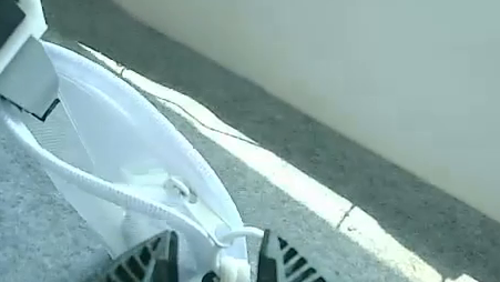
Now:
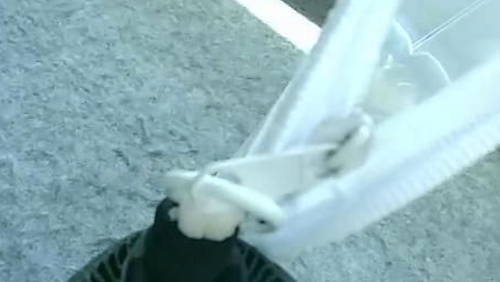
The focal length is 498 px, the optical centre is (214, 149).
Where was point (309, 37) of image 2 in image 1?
[320, 198]
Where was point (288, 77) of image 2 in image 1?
[303, 238]
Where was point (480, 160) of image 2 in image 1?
out of view
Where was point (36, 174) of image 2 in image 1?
out of view
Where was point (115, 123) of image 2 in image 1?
out of view
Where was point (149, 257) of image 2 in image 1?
on the gripper
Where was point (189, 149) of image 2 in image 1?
out of view
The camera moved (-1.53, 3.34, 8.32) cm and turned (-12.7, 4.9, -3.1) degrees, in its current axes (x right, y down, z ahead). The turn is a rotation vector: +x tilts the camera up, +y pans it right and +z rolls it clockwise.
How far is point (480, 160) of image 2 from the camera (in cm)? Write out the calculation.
Same point in image 1: out of view, so can't triangulate
Depth by eye ≈ 35.4 cm
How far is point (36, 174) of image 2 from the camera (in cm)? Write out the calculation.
Same point in image 1: out of view, so can't triangulate
Depth by eye ≈ 25.4 cm
